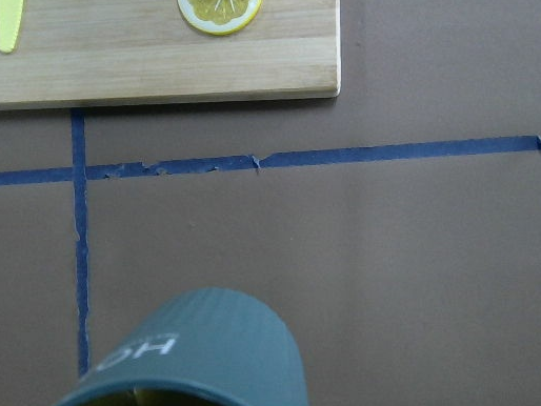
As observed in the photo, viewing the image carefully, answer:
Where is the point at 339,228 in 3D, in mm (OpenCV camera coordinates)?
(46, 17, 328)

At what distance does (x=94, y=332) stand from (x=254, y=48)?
225 millimetres

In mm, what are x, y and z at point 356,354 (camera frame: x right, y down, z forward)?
(57, 101, 324)

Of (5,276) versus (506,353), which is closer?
(506,353)

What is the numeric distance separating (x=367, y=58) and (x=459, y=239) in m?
0.135

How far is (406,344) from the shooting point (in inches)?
12.63

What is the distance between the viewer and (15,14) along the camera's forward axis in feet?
1.110

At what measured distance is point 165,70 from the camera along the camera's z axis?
328 mm

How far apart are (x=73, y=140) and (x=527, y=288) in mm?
325

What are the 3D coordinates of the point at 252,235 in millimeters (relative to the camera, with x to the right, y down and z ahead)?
(-13, 22, 334)

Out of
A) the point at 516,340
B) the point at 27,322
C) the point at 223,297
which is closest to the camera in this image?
the point at 223,297

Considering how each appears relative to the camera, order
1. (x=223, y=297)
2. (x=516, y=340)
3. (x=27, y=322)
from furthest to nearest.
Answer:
1. (x=27, y=322)
2. (x=516, y=340)
3. (x=223, y=297)

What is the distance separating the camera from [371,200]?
326 millimetres

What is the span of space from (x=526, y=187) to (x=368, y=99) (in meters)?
0.117

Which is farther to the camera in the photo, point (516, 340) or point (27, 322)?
point (27, 322)

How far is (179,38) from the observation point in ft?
1.075

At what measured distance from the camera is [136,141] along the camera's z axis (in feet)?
1.129

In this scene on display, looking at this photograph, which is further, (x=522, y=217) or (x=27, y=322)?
(x=27, y=322)

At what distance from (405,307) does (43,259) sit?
25.4cm

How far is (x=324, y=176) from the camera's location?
33.0 cm

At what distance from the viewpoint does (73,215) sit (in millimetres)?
347

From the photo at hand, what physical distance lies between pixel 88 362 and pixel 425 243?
0.246 m

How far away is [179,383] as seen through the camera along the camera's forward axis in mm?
115
